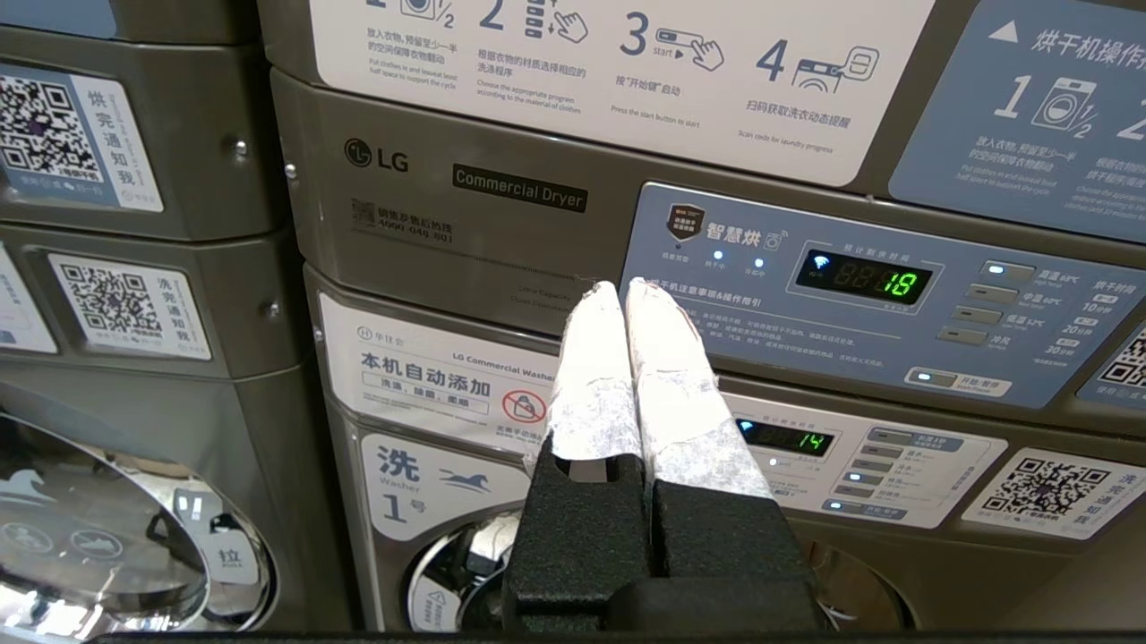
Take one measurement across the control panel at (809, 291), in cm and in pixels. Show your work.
True span ≈ 27.9 cm
Edges: (626, 258), (1100, 344)
Span in pixels = sqrt((1100 - 626)^2 + (344 - 258)^2) = 482 px
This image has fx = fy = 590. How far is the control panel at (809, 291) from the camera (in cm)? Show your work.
Distance from the camera = focal length * true span / span in pixels = 590 * 27.9 / 482 = 34.2 cm
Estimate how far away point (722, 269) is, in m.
0.329
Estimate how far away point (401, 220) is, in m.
0.346
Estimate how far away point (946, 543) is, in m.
0.463
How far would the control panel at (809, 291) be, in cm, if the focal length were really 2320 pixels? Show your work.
Distance from the camera = focal length * true span / span in pixels = 2320 * 27.9 / 482 = 134.3 cm
